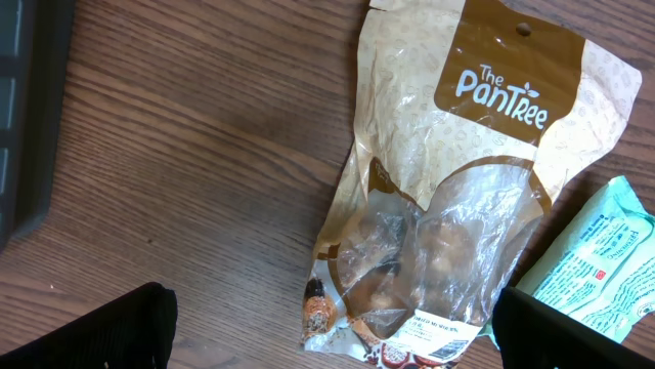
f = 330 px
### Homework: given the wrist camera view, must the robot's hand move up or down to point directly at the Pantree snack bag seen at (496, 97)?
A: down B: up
B: up

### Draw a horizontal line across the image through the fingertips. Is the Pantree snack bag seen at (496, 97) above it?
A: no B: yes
B: yes

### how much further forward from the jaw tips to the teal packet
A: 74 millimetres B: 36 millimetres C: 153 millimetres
A: 74 millimetres

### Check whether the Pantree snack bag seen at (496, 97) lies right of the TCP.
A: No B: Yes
B: Yes

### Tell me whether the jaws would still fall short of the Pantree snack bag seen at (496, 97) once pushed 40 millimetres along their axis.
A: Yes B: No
A: Yes

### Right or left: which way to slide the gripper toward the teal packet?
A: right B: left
A: right

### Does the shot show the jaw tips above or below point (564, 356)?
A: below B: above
B: above

